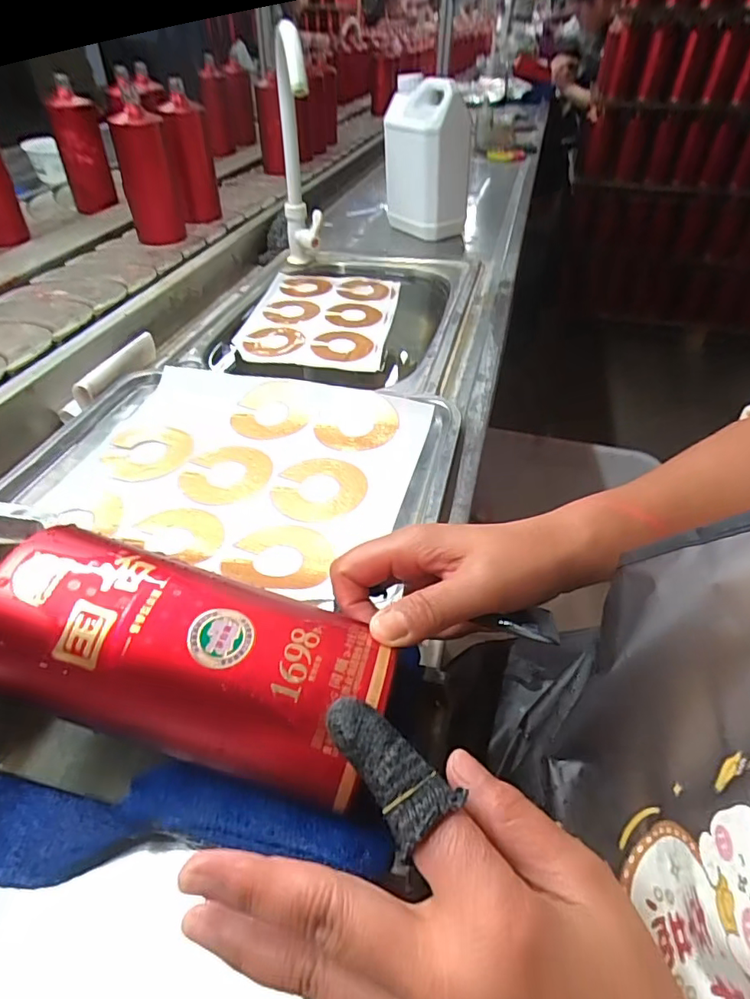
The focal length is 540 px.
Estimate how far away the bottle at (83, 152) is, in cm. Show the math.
Endpoints: (59, 72), (96, 213)
True size ~ 28.2 cm
Apparent size = sqrt((96 - 59)**2 + (213 - 72)**2) = 146 px
Depth = focal length * true size / apparent size = 540 * 28.2 / 146 = 104.3 cm
